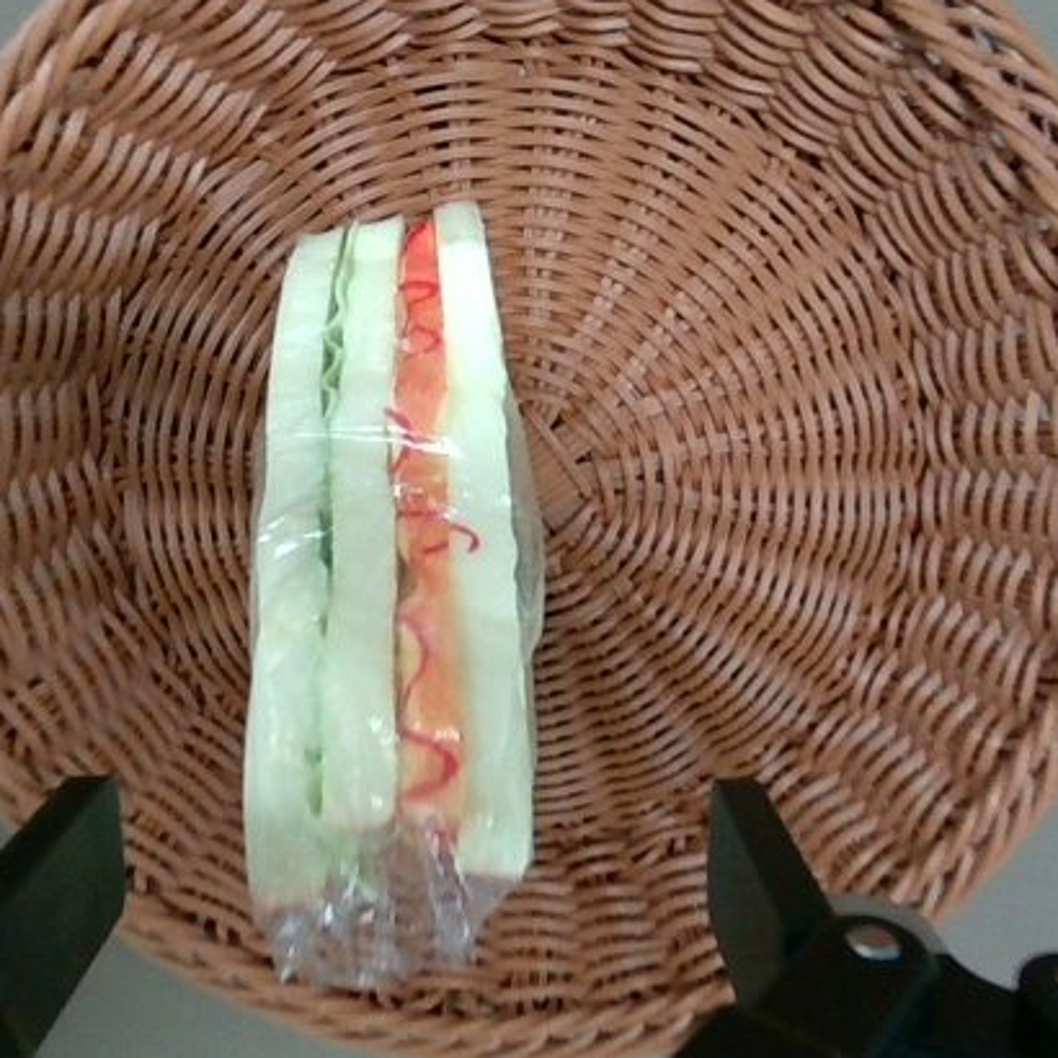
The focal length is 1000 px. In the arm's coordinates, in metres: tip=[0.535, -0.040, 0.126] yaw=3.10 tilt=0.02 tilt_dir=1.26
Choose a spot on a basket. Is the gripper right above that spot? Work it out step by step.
Basket: pixel (827, 282)
Spot straight below the gripper: (424, 785)
Offset right in the image ≈ 0.097 m
Offset up in the image ≈ 0.082 m
Image right, in the arm's axes = (cos(yaw), sin(yaw)) = (cos(3.10), sin(3.10)) = (-0.999, 0.042)
Image up, in the arm's axes = (-sin(yaw), cos(yaw)) = (-0.042, -0.999)
Move = offset right × image right + offset up × image up = 0.097 × (-0.999, 0.042) + 0.082 × (-0.042, -0.999) = (-0.100, -0.078) m
New position = tip + move = (0.535, -0.040) + (-0.100, -0.078) = (0.435, -0.118) m
Length of the move = √((-0.100)² + (-0.078)²) = 0.127 m
Lined up (within 0.02 m)? 0.127 ≥ 0.02, so no
